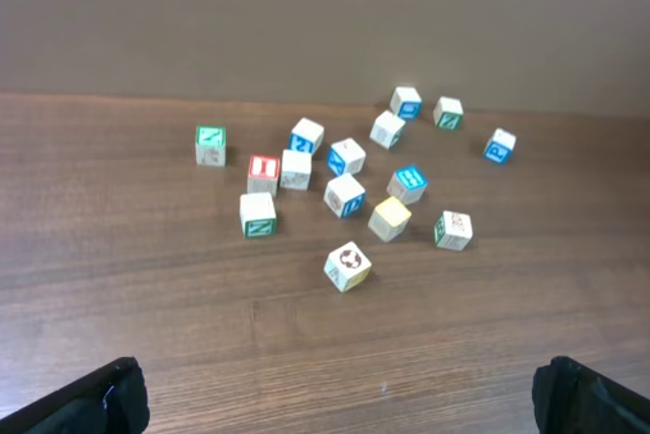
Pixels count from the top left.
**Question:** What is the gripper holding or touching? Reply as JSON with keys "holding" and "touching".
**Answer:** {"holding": null, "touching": null}

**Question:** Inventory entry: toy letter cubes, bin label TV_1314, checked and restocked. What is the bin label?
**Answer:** The bin label is TV_1314.

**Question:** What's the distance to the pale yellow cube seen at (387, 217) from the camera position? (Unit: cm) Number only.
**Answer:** 42.7

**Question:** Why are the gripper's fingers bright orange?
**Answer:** They aren't orange; they're dark.

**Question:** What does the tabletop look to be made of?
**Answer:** Brown wood or wood laminate

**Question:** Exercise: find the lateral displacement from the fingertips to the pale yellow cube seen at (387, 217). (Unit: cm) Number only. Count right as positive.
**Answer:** +4.2

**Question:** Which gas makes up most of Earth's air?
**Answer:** Nitrogen

